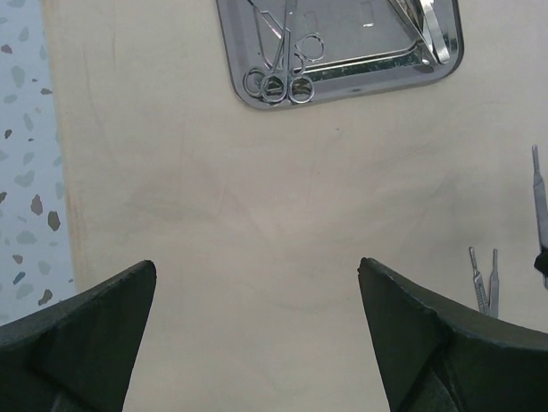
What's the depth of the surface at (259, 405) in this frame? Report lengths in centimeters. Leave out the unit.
37.5

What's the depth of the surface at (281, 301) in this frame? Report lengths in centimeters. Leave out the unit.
37.1

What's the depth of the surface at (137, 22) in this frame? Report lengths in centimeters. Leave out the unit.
35.3

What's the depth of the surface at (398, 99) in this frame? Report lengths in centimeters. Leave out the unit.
36.7

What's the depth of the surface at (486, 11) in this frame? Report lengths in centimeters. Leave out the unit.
36.8

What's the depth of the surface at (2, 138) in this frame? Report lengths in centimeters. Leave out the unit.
35.4

